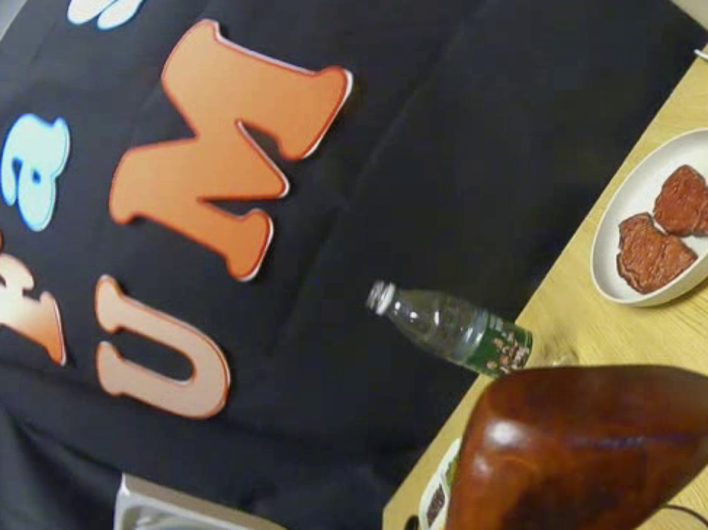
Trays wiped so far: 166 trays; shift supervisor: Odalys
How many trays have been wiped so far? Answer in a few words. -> 166 trays
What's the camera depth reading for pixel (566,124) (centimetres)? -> I'd estimate 57.0 centimetres.
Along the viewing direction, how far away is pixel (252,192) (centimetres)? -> The camera is 68.5 centimetres from pixel (252,192).
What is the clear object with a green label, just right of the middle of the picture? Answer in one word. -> Bottle
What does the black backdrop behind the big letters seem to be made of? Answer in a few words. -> Fabric
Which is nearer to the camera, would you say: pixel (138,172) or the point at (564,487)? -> Should be the point at (564,487).
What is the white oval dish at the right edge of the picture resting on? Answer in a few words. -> A light-coloured table
